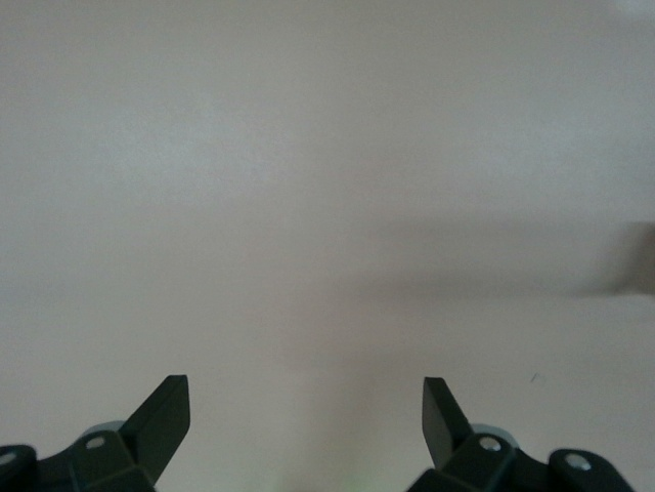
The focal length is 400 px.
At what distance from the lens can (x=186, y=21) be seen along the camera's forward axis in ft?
1.862

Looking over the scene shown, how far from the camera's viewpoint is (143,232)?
0.616 meters

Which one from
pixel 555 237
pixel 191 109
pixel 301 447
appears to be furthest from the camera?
pixel 301 447

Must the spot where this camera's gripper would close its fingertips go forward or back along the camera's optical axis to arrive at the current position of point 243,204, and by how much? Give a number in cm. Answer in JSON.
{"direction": "forward", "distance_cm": 44.8}

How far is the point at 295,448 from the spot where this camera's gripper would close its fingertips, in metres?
0.590

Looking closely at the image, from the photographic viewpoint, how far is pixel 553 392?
67.4 cm

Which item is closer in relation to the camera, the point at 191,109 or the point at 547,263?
the point at 191,109

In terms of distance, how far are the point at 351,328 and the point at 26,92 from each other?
604mm

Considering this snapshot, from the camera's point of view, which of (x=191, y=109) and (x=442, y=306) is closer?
(x=191, y=109)

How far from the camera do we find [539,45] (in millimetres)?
583

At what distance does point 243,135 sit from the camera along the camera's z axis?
0.596 m

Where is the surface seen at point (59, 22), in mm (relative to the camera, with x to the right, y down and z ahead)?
(-388, -327, 564)

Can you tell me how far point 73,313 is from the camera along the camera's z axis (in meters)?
0.634

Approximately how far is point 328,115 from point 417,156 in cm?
14.9

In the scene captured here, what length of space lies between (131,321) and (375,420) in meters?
0.437

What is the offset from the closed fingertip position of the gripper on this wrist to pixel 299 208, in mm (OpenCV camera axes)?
(-38, -127, 451)

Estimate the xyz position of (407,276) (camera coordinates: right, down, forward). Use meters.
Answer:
(0.123, 0.041, 0.636)

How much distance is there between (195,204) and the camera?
0.611 metres

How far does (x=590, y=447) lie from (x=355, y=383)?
0.434 m

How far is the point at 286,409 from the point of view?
26.34 inches

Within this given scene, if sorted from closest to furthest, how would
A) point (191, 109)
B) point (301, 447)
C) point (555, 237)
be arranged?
point (191, 109) → point (555, 237) → point (301, 447)

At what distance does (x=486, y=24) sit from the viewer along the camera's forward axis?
0.577 m

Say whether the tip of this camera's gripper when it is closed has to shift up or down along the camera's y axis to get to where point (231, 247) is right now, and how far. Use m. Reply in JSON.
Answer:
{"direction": "up", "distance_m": 0.067}

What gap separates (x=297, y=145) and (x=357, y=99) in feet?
0.368

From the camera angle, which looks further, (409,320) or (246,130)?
(409,320)

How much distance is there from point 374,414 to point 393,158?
0.426 m

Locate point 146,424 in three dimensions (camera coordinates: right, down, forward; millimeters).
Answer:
(-55, 52, 118)
